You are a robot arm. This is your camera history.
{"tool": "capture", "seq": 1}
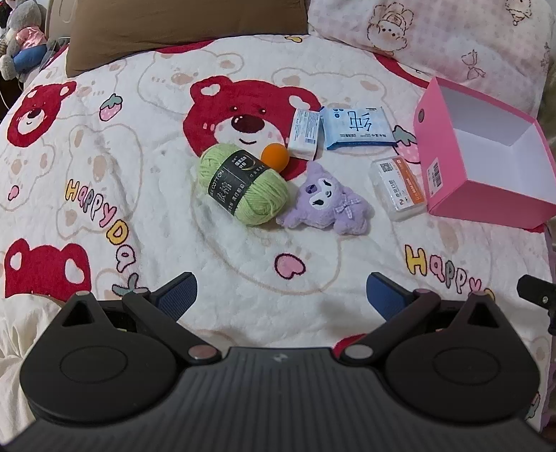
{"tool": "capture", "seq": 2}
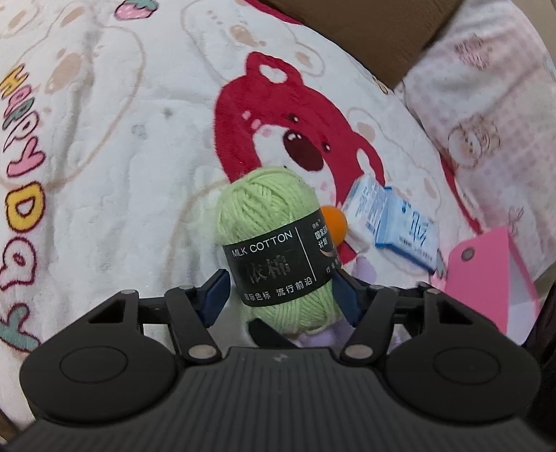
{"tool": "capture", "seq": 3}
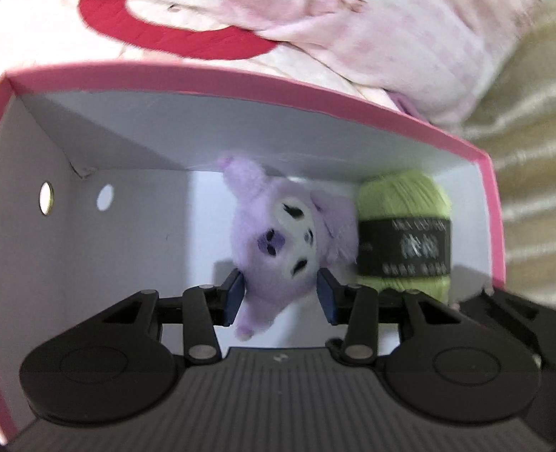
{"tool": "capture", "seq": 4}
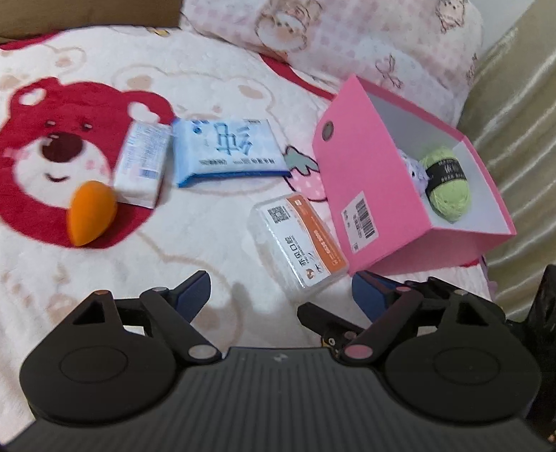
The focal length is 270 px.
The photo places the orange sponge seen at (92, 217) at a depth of 16 cm.
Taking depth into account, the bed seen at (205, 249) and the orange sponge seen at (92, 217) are 10 cm apart.
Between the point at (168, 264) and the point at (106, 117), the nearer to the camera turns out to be the point at (168, 264).
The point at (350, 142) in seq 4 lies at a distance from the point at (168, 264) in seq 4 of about 21 cm.
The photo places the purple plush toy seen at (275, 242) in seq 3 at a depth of 13 cm.
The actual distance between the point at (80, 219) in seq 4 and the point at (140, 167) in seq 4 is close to 7 cm.
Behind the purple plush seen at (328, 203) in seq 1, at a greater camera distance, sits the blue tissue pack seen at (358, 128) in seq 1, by 7 cm.
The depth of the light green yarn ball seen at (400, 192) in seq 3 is 16 cm.
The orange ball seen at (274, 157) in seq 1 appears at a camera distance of 36 cm.
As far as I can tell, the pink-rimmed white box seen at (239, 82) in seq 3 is 8 cm from the camera.
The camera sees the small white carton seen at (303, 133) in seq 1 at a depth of 39 cm.
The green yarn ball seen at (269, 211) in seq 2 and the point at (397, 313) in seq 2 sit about 8 cm from each other.
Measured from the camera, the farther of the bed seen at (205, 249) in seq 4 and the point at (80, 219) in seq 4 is the bed seen at (205, 249) in seq 4.
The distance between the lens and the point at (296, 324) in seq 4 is 21 cm.
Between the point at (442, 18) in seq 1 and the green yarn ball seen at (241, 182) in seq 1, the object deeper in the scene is the point at (442, 18) in seq 1.
